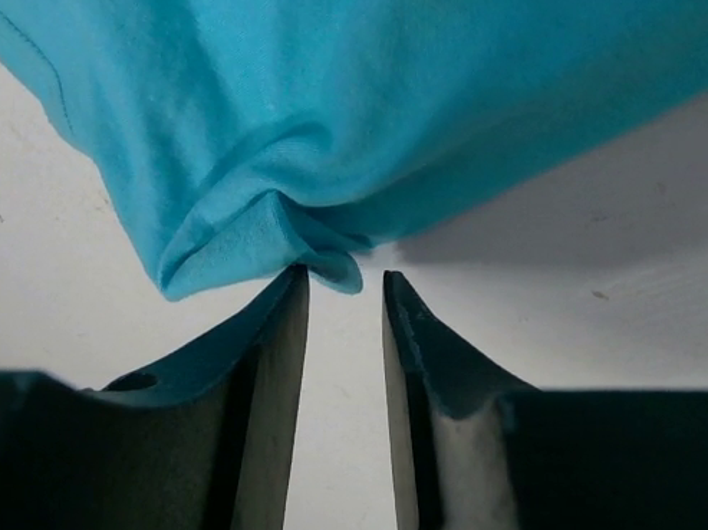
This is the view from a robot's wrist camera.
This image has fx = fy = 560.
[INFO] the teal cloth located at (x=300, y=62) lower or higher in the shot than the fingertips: higher
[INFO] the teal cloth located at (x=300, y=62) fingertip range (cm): 5.7
